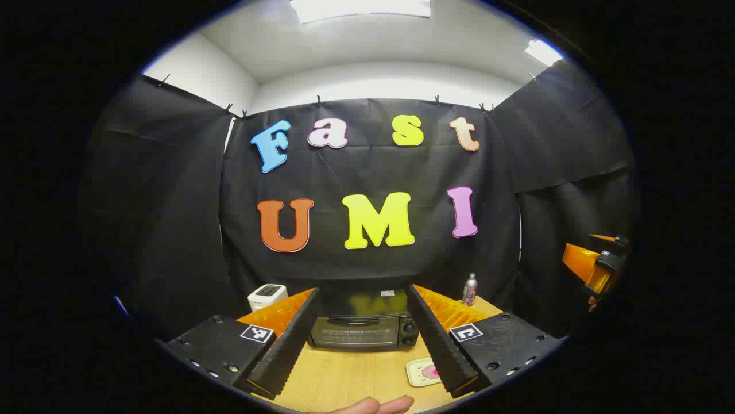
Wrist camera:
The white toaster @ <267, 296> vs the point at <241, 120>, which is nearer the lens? Pretty sure it's the white toaster @ <267, 296>.
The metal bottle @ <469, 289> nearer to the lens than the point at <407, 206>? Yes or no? Yes.
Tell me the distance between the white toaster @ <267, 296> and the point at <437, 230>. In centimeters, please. Looks like 79.0 cm.
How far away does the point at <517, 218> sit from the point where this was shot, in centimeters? The camera is 75.7 cm from the point at <517, 218>.
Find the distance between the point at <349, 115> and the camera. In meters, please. The point at <349, 115> sits about 0.915 m away.
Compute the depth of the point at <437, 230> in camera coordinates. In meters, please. 0.807 m, roughly.
